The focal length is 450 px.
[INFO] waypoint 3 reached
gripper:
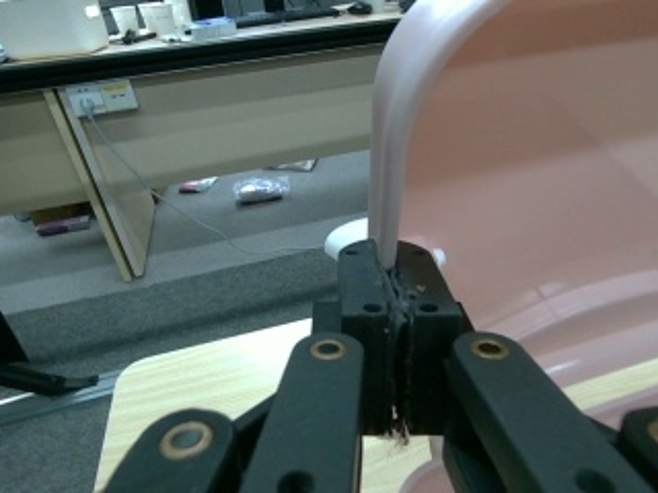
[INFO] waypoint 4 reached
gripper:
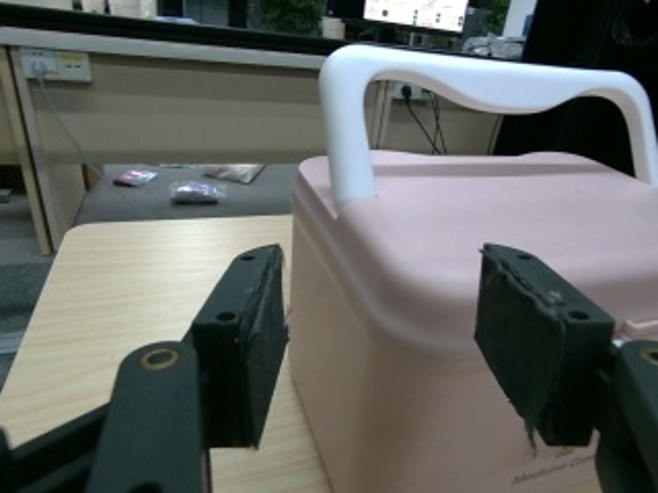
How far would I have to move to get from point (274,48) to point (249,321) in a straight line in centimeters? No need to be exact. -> 108cm.
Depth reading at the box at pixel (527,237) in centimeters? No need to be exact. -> 17cm.
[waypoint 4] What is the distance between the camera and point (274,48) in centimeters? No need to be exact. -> 104cm.
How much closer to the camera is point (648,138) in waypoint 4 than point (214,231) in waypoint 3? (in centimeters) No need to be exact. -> 157cm.
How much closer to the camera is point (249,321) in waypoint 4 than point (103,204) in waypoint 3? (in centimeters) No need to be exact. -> 137cm.
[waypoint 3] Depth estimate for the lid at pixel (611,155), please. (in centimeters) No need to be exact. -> 18cm.
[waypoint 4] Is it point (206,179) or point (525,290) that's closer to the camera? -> Point (525,290).
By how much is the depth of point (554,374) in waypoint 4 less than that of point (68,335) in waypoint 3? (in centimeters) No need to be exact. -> 131cm.
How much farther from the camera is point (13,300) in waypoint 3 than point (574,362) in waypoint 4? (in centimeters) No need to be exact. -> 149cm.
